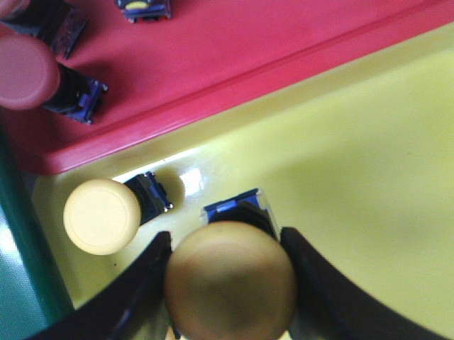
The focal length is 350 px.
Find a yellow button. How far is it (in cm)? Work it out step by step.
Position in the image: (230, 280)
Edge pixels: (167, 269), (292, 269)
Apparent size = 292 − 167 = 125 px
Physical size ≈ 3.3 cm
Depth = focal length × physical size / apparent size = 350 × 3.3 / 125 = 9.2 cm
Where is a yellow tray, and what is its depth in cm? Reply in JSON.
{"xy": [369, 184], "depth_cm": 24.8}
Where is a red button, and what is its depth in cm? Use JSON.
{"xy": [28, 71], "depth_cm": 17.8}
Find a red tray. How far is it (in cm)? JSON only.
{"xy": [234, 64], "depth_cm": 25.0}
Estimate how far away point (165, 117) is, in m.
0.223
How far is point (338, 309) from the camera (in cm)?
6.9
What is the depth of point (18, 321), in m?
0.185
